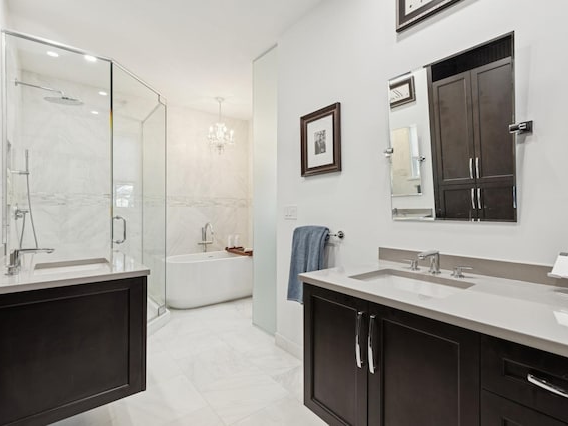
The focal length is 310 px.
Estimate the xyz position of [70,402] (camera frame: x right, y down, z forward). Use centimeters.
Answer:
(-101, 90, 151)

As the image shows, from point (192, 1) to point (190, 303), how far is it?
3.09 metres

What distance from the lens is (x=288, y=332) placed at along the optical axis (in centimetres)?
265

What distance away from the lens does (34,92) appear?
124 inches

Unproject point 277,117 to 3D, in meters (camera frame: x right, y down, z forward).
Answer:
(-0.06, -0.88, 2.84)

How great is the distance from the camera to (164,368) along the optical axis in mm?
2399

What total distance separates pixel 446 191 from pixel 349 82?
1.02 m

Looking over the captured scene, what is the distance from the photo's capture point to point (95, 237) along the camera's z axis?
3.43 m

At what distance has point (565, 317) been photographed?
87cm

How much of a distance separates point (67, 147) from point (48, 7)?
1387 millimetres

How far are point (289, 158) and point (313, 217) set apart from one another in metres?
0.61

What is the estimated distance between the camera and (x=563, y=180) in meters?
1.16

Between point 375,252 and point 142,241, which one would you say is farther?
point 142,241

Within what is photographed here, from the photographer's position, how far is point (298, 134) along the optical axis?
2.58 meters

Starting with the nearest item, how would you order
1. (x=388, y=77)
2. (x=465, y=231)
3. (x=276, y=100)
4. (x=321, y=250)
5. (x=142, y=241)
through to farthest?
1. (x=465, y=231)
2. (x=388, y=77)
3. (x=321, y=250)
4. (x=276, y=100)
5. (x=142, y=241)

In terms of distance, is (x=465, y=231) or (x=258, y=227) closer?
(x=465, y=231)

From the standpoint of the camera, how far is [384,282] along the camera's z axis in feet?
5.41

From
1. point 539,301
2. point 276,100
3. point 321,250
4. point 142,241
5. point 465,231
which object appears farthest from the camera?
point 142,241

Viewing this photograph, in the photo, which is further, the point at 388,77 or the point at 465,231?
the point at 388,77

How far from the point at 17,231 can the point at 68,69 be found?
63.4 inches

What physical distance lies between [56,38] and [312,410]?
3.70 m

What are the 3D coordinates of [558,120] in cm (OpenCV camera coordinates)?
(108, -37, 117)

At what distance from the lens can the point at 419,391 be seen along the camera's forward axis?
1.07 metres
